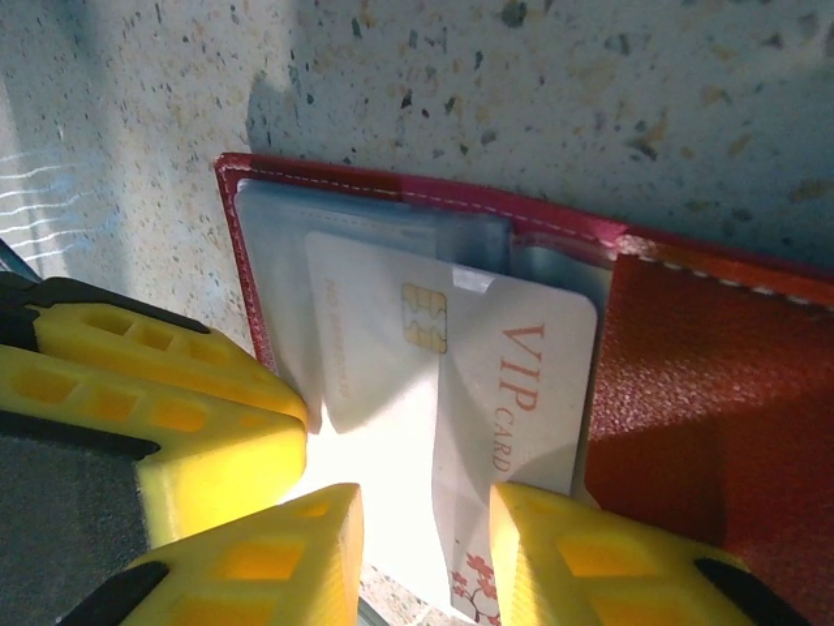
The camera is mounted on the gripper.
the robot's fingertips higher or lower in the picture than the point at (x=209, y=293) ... lower
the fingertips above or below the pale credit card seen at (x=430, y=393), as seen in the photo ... below
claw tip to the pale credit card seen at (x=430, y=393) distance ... 0.021 m
